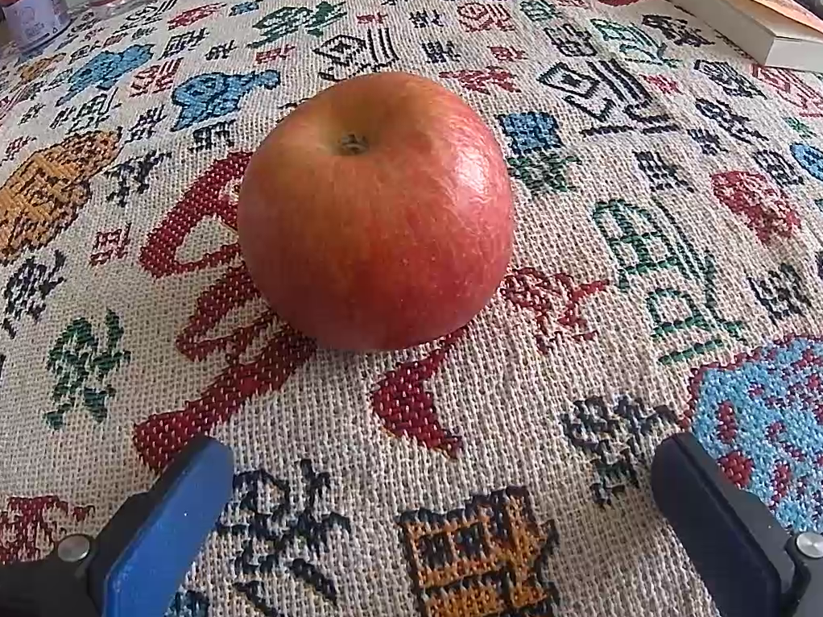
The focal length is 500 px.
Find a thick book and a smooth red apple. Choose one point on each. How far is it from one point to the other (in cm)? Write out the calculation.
Thick book: at (751, 14), depth ≈ 23.1 cm
Smooth red apple: at (375, 199), depth ≈ 9.2 cm
Gap across the image ≈ 26.6 cm
Depth gap = 23.1 − 9.2 = 13.9 cm
Distance = √(gap across the image² + depth gap²) = √(26.6² + 13.9²) = 30.0 cm
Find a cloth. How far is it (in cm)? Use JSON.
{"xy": [442, 577], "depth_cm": 9.5}
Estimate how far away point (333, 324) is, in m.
0.10
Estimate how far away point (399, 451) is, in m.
0.11
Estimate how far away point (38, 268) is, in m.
0.15
